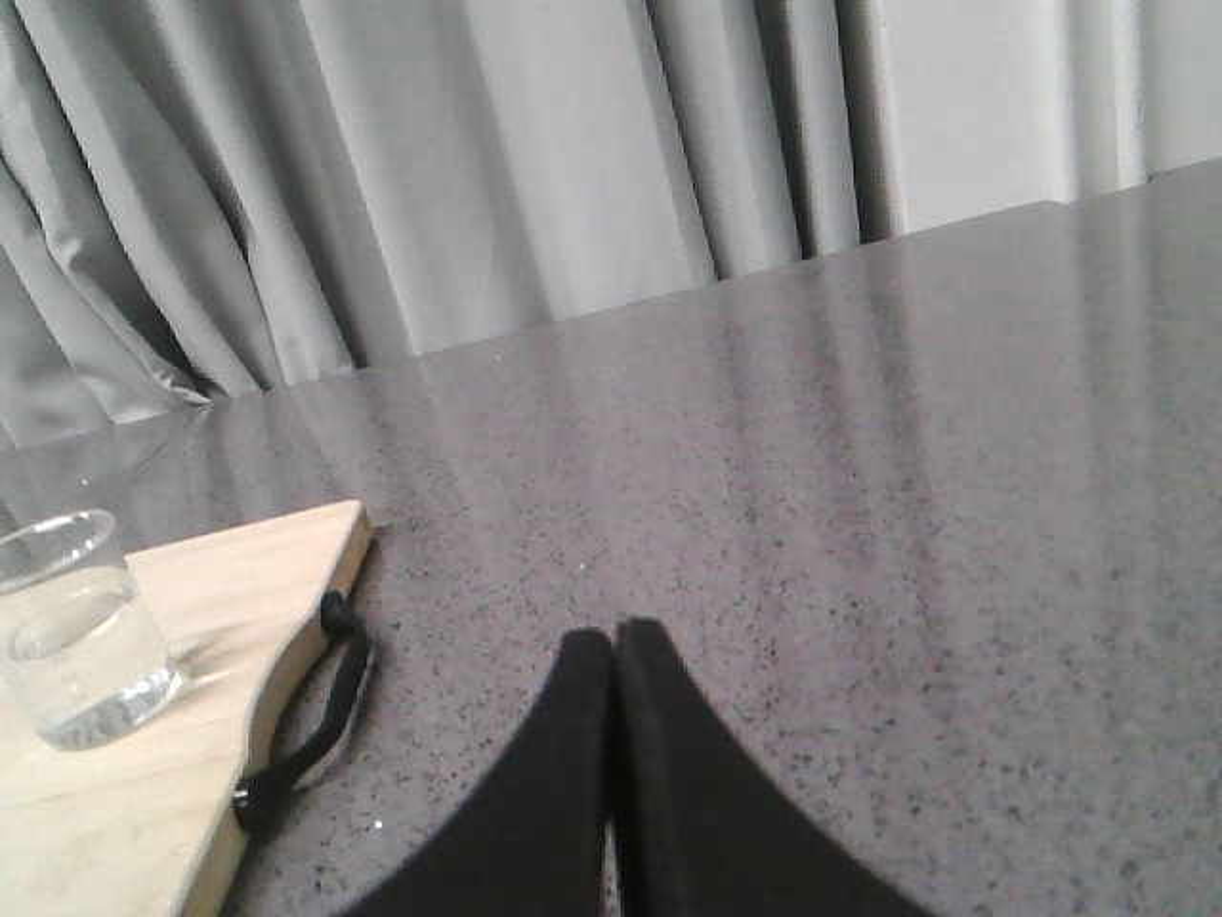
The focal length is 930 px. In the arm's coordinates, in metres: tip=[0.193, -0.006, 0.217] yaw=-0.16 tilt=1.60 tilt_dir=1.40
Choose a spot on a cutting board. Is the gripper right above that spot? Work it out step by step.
Cutting board: at (121, 830)
Where the gripper would land: below the picture
Gap right in the picture ≈ -0.157 m
Gap up in the picture ≈ 0.105 m
Picture right, in the arm's axes = (cos(yaw), sin(yaw)) = (cos(-0.16), sin(-0.16)) = (0.987, -0.159)
Picture up, in the arm's axes = (-sin(yaw), cos(yaw)) = (0.159, 0.987)
Move = gap right · picture right + gap up · picture up = -0.157 · (0.987, -0.159) + 0.105 · (0.159, 0.987) = (-0.138, 0.129) m
Goal = tip + move = (0.193, -0.006) + (-0.138, 0.129) = (0.055, 0.123) m
Length of the move = √((-0.138)² + 0.129²) = 0.189 m
Lined up (within 0.02 m)? 0.189 ≥ 0.02, so no
